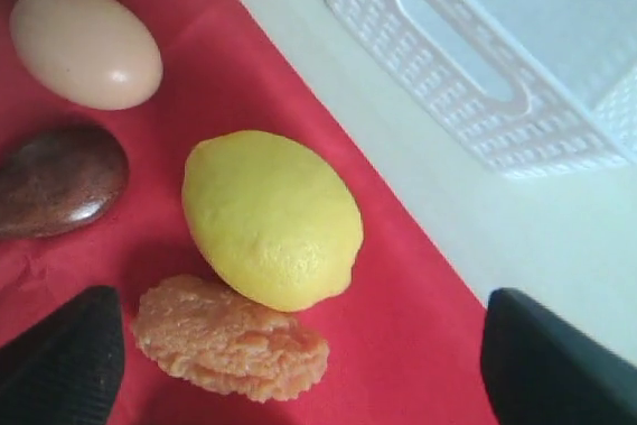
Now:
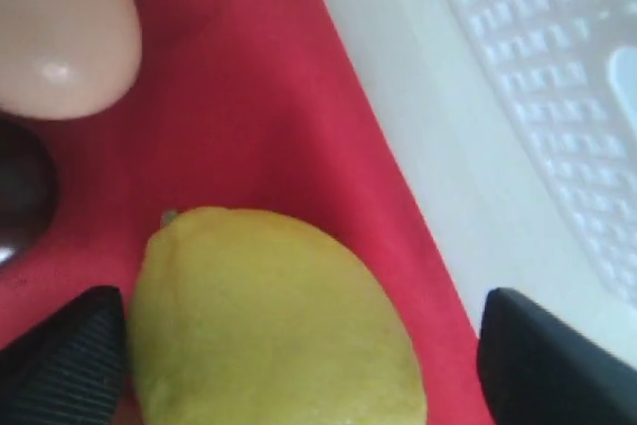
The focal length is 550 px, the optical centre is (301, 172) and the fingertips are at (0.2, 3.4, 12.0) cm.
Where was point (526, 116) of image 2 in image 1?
[394, 66]
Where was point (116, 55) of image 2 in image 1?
[149, 66]
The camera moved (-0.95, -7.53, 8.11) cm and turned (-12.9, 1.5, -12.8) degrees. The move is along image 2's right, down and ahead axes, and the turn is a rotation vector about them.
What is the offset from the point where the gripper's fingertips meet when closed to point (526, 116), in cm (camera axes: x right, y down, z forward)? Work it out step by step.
Match in image 1: (394, 66)
Lens distortion: small
Without the rotation = (394, 66) rotated by (12.9, -1.5, 12.8) degrees = (422, -45)
Disparity in y = -45 - 116 = -161 px
Pixels from centre = -45 - 172 = -217 px
Depth = (focal length · move down - pixels from centre · move ahead) / disparity = (550 · (-7.53) - (-217) · 8.11) / (-161) = (-4141.5 - (-1759.87)) / (-161) = -2381.63 / (-161) = 14.8 cm
Right of the camera = (x - centre x) · depth / focal length = (526 - 301) · 14.8 / 550 = 6.1 cm
Down from the camera = (y - centre y) · depth / focal length = (116 - 172) · 14.8 / 550 = -1.5 cm
Offset = (right, down, depth) - fingertips = (6.1, -1.5, 14.8) - (0.2, 3.4, 12.0) = (5.9, -4.9, 2.8) cm
Between the fingers? no
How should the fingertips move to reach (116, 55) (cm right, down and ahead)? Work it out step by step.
Match in image 1: (149, 66)
Lens distortion: small
Without the rotation = (149, 66) rotated by (12.9, -1.5, 12.8) degrees = (165, -108)
Disparity in y = -108 - 55 = -163 px
Pixels from centre = -108 - 172 = -280 px
Depth = (focal length · move down - pixels from centre · move ahead) / disparity = (550 · (-7.53) - (-280) · 8.11) / (-163) = (-4141.5 - (-2270.8)) / (-163) = -1870.7 / (-163) = 11.5 cm
Right of the camera = (x - centre x) · depth / focal length = (116 - 301) · 11.5 / 550 = -3.9 cm
Down from the camera = (y - centre y) · depth / focal length = (55 - 172) · 11.5 / 550 = -2.4 cm
Offset = (right, down, depth) - fingertips = (-3.9, -2.4, 11.5) - (0.2, 3.4, 12.0) = (-4.1, -5.8, -0.5) cm
Between the fingers? no
